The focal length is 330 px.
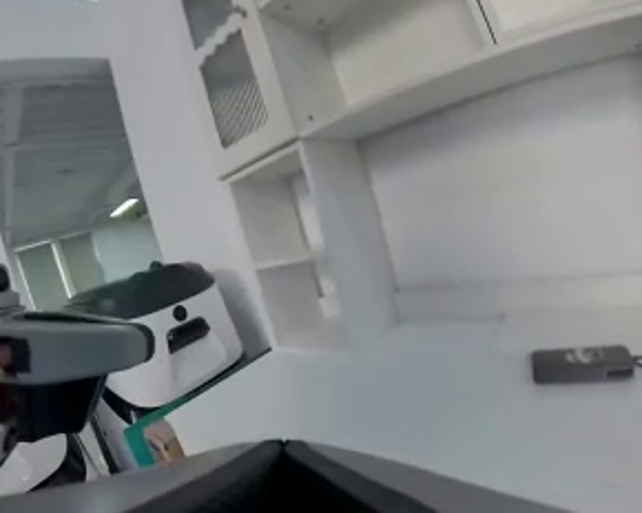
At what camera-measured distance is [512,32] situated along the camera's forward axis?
425mm

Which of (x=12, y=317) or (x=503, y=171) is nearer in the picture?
(x=12, y=317)

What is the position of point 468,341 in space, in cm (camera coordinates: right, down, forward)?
(32.5, 18.2, 69.5)

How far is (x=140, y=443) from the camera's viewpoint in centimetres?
74.6

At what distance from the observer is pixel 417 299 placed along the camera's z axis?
0.890m

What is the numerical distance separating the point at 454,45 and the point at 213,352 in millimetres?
1157

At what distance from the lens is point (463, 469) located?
35.8 centimetres

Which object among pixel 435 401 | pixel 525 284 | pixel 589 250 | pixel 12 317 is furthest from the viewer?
pixel 525 284

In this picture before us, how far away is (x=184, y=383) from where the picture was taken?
0.996 meters

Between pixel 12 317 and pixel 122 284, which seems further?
pixel 122 284

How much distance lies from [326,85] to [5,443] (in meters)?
0.901

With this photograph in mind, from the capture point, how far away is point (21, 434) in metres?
0.155

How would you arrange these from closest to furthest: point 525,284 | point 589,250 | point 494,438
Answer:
1. point 494,438
2. point 589,250
3. point 525,284

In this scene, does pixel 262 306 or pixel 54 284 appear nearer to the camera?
pixel 262 306

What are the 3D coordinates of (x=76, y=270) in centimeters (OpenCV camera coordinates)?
(-476.3, 21.8, 556.7)

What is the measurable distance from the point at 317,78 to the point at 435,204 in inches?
16.71

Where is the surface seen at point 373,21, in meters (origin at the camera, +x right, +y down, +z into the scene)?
(0.139, -0.596, 0.762)

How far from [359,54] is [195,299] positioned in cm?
90.8

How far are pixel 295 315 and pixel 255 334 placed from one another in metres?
0.468

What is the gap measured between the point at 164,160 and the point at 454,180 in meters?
1.318

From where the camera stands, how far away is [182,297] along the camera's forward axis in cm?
105.4

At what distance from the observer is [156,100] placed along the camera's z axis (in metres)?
1.428

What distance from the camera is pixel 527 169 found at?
0.667 m
